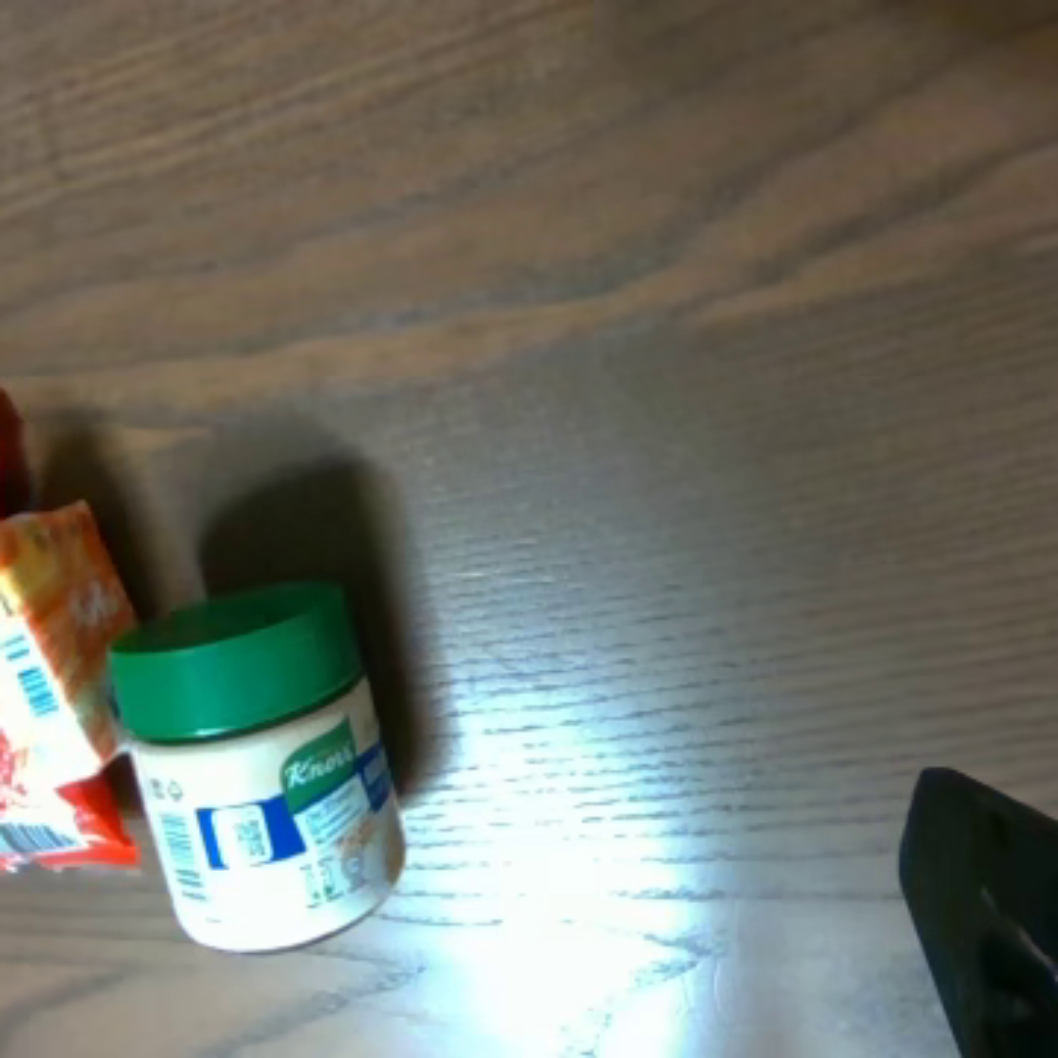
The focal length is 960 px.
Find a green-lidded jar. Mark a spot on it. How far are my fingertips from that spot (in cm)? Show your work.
Where the fingertips would meet: pixel (394, 875), depth ≈ 9.5 cm
Green-lidded jar: pixel (239, 674), depth ≈ 23.2 cm
Ahead = object depth - fingertip depth = 23.2 - 9.5 = 13.7 cm
Right of the fingertips ≈ -3.8 cm
Down from the fingertips ≈ 0.2 cm
Total distance = √(ahead² + right² + down²) = √(13.7² + (-3.8)² + 0.2²) = 14.2 cm
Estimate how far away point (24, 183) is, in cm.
28.7
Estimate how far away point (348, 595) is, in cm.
28.6
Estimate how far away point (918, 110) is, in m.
0.222
